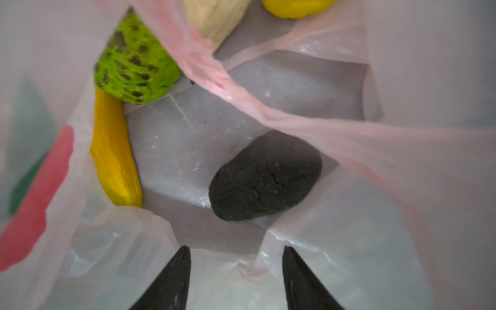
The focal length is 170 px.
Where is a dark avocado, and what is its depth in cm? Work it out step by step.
Position in the image: (265, 177)
Opposite edges: (240, 151), (288, 208)
Apparent size = sqrt((288 - 240)^2 + (208 - 151)^2) = 75 px
Actual size ≈ 4.9 cm
Depth = focal length * actual size / apparent size = 170 * 4.9 / 75 = 11.1 cm
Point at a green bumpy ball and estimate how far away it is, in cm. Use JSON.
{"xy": [134, 61], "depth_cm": 11.2}
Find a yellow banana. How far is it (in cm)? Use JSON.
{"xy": [115, 155], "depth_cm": 15.5}
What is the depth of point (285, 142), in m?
0.113
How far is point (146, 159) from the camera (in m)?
0.175
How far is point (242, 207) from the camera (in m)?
0.119
